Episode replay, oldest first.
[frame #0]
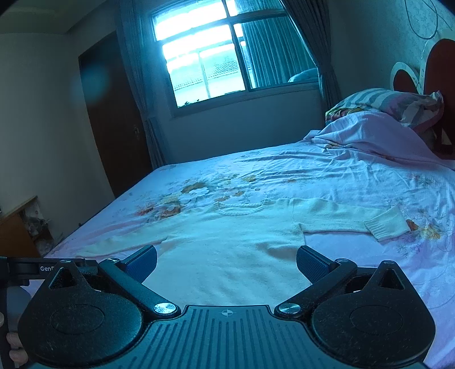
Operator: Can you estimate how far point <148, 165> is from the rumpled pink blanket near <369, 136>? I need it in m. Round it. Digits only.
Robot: 2.4
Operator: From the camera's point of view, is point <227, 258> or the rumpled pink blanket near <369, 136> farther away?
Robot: rumpled pink blanket near <369, 136>
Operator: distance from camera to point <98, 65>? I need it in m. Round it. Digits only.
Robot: 2.1
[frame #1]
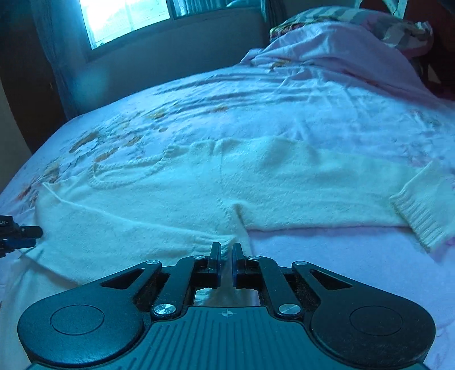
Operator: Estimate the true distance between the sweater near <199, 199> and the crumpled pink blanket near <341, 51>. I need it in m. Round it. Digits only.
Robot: 0.6
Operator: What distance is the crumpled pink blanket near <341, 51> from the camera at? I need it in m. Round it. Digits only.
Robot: 0.5
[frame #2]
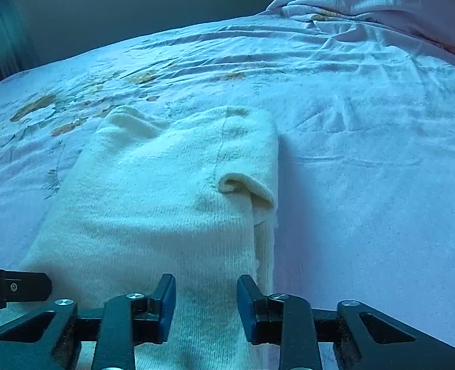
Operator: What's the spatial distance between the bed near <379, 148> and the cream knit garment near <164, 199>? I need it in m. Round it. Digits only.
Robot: 0.2
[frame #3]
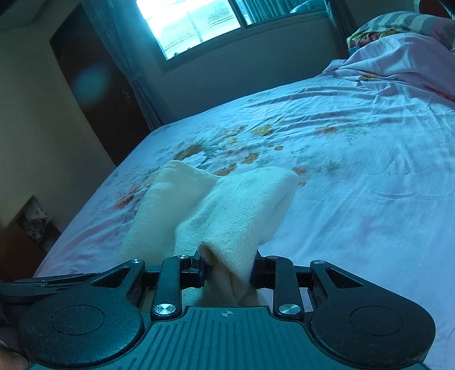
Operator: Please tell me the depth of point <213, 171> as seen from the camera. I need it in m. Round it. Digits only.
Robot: 0.5
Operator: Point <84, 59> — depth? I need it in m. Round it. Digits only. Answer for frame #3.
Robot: 1.6
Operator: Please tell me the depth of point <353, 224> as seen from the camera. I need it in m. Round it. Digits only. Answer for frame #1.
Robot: 0.2
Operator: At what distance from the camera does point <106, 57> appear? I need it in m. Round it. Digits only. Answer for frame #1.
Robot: 1.4
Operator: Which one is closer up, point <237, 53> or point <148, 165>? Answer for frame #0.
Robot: point <237, 53>
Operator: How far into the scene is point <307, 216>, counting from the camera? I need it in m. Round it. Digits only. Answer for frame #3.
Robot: 0.3
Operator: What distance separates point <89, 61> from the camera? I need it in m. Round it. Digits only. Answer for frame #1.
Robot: 1.3
